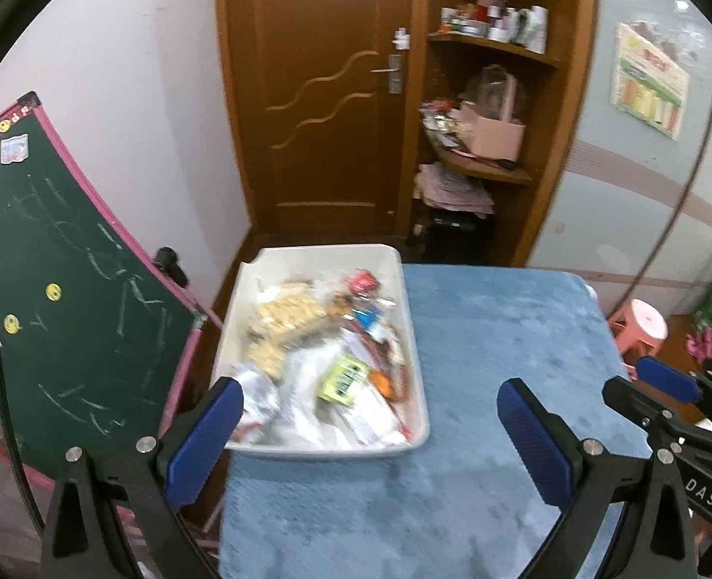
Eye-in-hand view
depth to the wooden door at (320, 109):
1216 mm
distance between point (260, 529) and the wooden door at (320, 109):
1465 mm
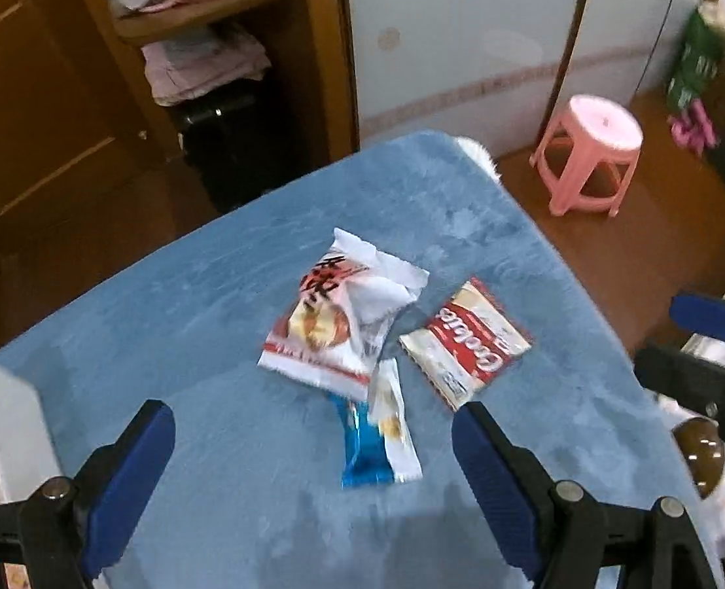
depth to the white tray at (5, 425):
190 mm
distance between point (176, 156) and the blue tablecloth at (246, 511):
1360 mm
